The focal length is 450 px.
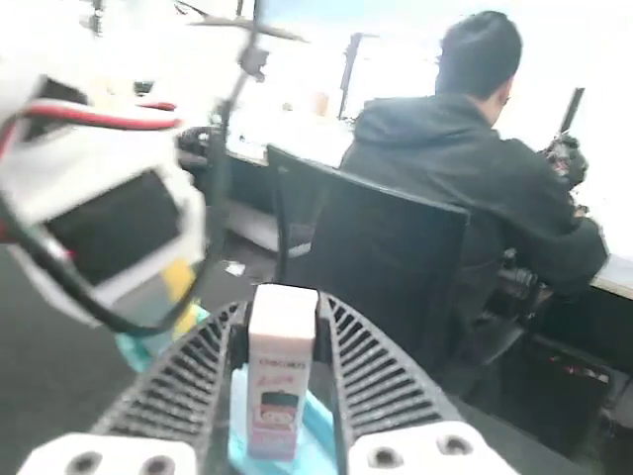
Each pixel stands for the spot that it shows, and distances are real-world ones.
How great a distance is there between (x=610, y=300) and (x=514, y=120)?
104.3 centimetres

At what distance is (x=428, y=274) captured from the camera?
72.8 centimetres

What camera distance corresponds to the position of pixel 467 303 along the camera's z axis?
31.40 inches

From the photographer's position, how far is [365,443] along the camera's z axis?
7.8 centimetres

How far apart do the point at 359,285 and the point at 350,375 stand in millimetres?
718

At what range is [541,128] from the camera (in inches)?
81.79

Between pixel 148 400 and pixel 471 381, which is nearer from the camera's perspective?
pixel 148 400

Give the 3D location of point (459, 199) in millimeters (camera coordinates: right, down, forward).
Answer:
(252, -54, 760)

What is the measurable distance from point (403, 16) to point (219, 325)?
8.888ft

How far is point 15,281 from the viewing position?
48.6 cm

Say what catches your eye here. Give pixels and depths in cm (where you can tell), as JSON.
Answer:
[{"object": "white desk", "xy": [615, 269]}, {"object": "black office chair", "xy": [385, 257], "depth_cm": 75.0}]

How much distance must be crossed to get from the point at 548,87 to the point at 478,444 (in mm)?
2345

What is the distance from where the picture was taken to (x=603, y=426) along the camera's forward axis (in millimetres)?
1365

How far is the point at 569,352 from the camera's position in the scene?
1504 millimetres

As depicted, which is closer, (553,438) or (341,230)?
(341,230)

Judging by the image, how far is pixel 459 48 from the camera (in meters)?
0.83

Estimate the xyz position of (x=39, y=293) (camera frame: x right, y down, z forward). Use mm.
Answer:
(-285, 65, 472)

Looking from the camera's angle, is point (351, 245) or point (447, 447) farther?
point (351, 245)
